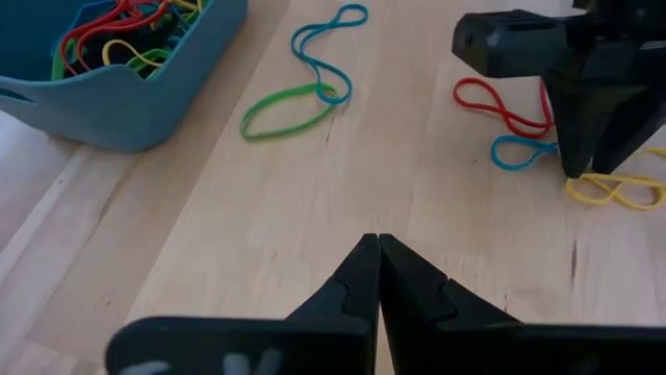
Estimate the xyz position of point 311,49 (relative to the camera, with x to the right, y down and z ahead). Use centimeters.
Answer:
(-2.0, -11.7, 27.7)

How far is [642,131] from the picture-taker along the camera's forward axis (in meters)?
0.188

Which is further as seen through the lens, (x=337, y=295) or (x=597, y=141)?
(x=597, y=141)

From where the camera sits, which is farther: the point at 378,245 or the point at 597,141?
the point at 597,141

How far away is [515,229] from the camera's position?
20.4 cm

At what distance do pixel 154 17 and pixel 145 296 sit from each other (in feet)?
0.656

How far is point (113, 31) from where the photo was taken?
0.242 metres

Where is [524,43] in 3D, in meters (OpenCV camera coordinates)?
(0.085, -0.066, 0.149)

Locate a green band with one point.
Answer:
[286,113]

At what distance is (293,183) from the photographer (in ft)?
0.723

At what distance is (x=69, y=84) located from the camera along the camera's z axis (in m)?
0.160

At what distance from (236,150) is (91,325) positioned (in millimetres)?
131

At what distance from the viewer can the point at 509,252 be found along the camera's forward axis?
0.198 metres

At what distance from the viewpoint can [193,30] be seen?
0.216m

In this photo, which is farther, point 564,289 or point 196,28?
point 196,28

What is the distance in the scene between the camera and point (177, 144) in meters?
0.236

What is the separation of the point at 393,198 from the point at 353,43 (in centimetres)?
14.5

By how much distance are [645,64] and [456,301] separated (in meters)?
0.178
